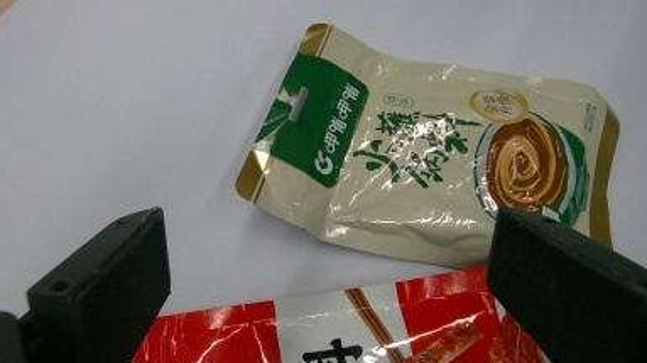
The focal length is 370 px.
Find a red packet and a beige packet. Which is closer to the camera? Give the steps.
Red packet: at (337, 355), depth ~ 16.1 cm
Beige packet: at (428, 161), depth ~ 19.0 cm
Depths: 16.1 < 19.0
Answer: red packet
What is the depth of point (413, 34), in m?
0.23
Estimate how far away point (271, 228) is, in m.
0.20
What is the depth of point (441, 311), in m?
0.16
